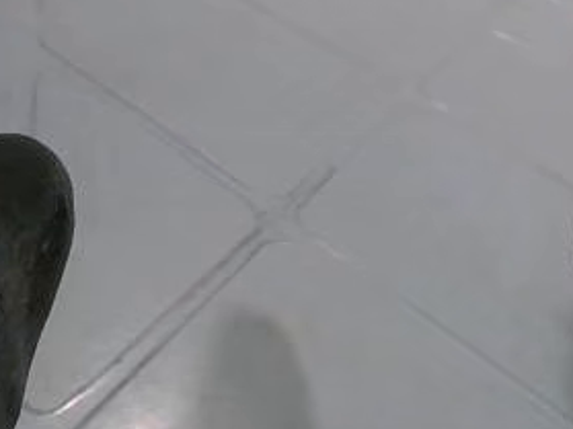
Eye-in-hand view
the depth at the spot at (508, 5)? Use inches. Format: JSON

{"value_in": 18.3}

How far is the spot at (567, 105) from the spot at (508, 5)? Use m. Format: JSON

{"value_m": 0.127}

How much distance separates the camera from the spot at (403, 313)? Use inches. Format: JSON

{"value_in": 8.4}

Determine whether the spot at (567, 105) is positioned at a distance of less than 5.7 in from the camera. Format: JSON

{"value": false}

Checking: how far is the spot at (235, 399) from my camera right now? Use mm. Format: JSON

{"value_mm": 174}

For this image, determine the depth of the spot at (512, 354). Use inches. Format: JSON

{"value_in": 8.3}

